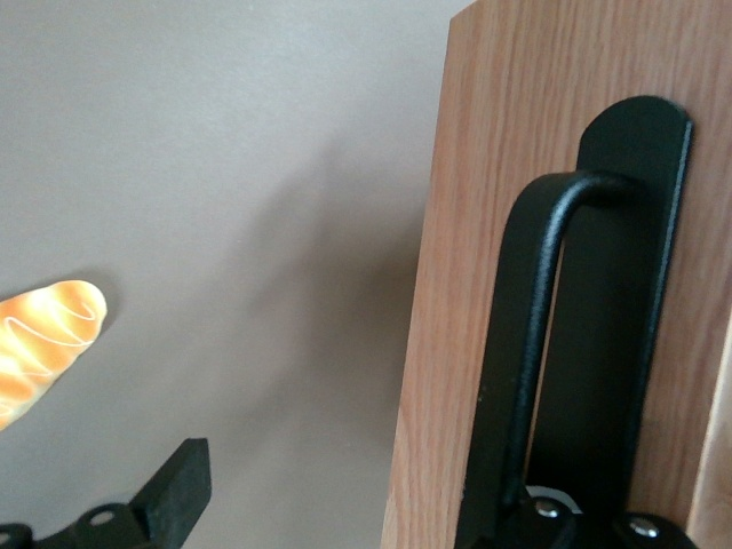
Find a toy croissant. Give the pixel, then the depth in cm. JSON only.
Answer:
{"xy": [40, 342], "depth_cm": 26.4}

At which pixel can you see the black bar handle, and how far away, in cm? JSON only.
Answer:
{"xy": [522, 342], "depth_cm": 10.3}

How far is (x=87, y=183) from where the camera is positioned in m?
0.285

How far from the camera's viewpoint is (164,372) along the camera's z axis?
1.048ft

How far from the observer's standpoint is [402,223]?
0.382 m

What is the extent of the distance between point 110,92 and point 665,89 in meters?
0.306

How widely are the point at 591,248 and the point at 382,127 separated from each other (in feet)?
0.906

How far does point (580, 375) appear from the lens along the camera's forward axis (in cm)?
11.8

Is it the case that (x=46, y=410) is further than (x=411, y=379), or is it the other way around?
(x=46, y=410)

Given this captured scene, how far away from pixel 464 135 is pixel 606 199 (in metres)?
0.083

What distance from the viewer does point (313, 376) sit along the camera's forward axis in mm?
368

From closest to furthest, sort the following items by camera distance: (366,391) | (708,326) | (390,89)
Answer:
(708,326) → (390,89) → (366,391)

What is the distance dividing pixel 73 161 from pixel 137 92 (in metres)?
0.061

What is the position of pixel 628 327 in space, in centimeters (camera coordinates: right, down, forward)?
(6.4, 1.1, 10.8)

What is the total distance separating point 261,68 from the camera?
1.048ft

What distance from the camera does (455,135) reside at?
186 mm

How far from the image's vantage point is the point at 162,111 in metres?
0.298

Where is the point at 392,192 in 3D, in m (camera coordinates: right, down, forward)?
(0.020, -0.075, 0.375)

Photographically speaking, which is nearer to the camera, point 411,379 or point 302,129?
point 411,379
